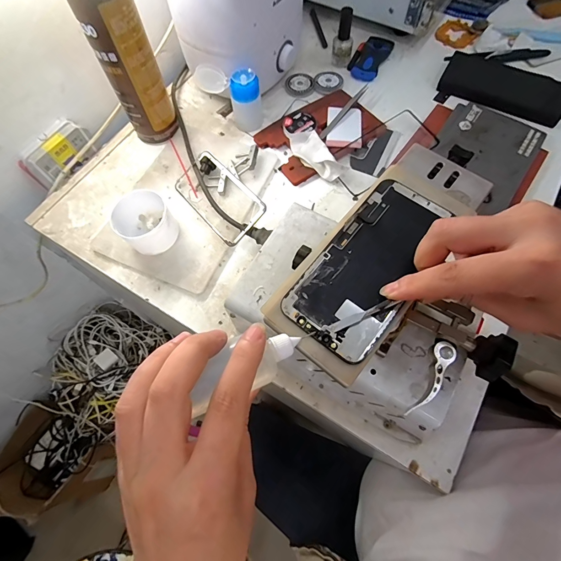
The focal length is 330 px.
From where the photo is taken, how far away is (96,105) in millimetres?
483

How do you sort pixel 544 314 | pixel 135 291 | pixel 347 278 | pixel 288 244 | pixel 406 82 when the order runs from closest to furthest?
pixel 544 314, pixel 347 278, pixel 288 244, pixel 135 291, pixel 406 82

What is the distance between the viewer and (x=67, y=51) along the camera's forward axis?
0.421 m

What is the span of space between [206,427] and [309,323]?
0.097 metres

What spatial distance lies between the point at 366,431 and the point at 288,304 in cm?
19.0

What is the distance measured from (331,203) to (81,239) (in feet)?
1.098

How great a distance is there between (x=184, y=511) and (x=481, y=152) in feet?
1.720

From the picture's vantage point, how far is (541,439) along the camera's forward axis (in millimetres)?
291

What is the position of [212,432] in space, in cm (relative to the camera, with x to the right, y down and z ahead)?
(-3.3, 7.4, 16.3)

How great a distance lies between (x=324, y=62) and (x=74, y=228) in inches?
18.70

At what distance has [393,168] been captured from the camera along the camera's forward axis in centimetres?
27.7

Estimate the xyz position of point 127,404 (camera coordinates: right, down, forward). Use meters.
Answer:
(-0.076, 0.061, 0.164)

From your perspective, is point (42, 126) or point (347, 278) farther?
point (42, 126)

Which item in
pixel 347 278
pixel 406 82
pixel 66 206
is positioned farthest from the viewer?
pixel 406 82

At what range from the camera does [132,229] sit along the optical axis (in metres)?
0.427

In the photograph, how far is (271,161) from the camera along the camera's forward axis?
18.78 inches

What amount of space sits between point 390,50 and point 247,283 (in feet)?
1.647

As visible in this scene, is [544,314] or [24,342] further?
[24,342]

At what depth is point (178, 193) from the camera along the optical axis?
453mm

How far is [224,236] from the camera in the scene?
0.419 metres

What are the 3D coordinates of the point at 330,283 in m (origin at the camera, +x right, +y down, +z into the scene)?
(0.036, 0.002, 0.241)

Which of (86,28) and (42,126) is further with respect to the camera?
(42,126)

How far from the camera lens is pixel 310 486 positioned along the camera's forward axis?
527mm
